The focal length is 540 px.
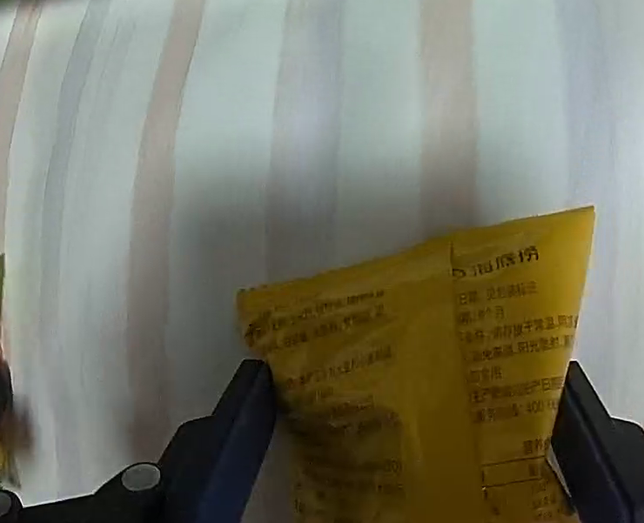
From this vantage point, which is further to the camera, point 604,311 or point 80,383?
point 80,383

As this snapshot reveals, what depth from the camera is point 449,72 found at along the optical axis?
105mm

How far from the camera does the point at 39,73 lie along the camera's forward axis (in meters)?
0.14

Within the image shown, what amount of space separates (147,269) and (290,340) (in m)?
0.04

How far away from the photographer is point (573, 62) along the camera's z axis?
0.322ft

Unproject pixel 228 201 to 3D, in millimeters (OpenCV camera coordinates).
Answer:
(-20, -13, 115)

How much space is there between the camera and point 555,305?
0.08 metres

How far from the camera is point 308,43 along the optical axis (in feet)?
0.37

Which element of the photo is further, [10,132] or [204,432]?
[10,132]

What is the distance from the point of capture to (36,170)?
13.3cm

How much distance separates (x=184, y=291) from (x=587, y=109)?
3.77 inches

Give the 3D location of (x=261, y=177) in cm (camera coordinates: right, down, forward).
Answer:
(-1.3, -1.8, 11.3)

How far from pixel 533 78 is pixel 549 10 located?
0.02 m

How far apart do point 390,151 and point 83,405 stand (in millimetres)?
100

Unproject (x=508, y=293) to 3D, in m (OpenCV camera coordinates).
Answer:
(0.029, 0.005, 0.081)

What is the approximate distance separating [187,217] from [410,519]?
7.8cm

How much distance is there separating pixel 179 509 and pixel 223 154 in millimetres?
74

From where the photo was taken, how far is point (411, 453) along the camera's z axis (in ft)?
0.28

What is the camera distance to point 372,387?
91mm

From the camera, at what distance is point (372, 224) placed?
0.11 metres

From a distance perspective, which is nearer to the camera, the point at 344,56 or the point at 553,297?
the point at 553,297
